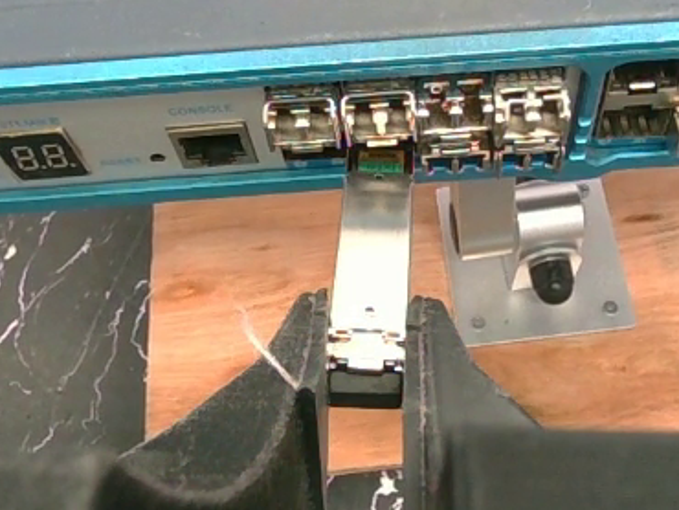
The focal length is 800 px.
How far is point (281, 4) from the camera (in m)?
0.148
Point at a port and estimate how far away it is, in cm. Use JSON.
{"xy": [211, 144], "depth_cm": 16.4}
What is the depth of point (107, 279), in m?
0.471
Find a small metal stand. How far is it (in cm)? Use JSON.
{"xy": [525, 232], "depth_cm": 40.1}
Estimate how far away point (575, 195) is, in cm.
40.5
